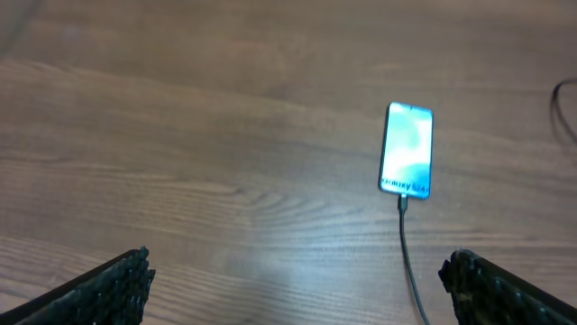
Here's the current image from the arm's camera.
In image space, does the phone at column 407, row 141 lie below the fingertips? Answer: no
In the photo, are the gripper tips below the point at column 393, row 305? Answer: no
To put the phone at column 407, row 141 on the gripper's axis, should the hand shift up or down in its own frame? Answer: down
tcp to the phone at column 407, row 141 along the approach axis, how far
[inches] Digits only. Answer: 14.3
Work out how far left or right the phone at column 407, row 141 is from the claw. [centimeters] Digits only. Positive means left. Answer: -18.9
